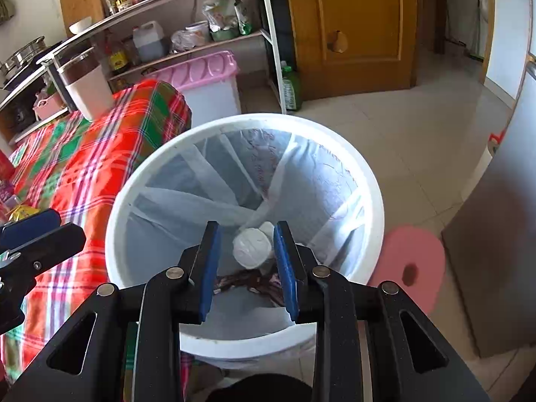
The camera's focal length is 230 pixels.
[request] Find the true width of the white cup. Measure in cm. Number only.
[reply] 4.6
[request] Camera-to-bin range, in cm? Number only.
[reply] 15.8
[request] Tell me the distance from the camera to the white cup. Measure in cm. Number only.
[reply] 25.4
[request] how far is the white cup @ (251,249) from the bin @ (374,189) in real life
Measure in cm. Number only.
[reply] 15.3
